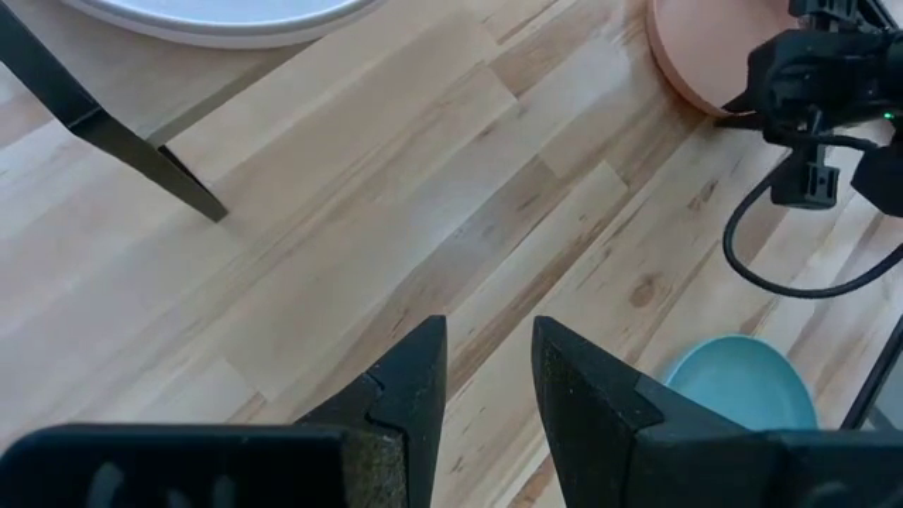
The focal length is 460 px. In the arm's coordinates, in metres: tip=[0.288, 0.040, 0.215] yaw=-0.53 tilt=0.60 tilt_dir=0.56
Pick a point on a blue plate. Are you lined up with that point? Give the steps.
Blue plate: pixel (731, 374)
Spot straight below the gripper: (372, 340)
Error right in the picture ≈ 0.328 m
Error up in the picture ≈ -0.034 m
Picture right, in the arm's axes = (cos(yaw), sin(yaw)) = (cos(-0.53), sin(-0.53)) = (0.863, -0.506)
Picture up, in the arm's axes = (-sin(yaw), cos(yaw)) = (0.506, 0.863)
Move = error right × picture right + error up × picture up = 0.328 × (0.863, -0.506) + (-0.034) × (0.506, 0.863) = (0.266, -0.195) m
Target = tip + move = (0.288, 0.040) + (0.266, -0.195) = (0.554, -0.155) m
Distance to move = √(0.266² + (-0.195)²) = 0.330 m
Lined up (within 0.02 m)? 0.330 ≥ 0.02, so no
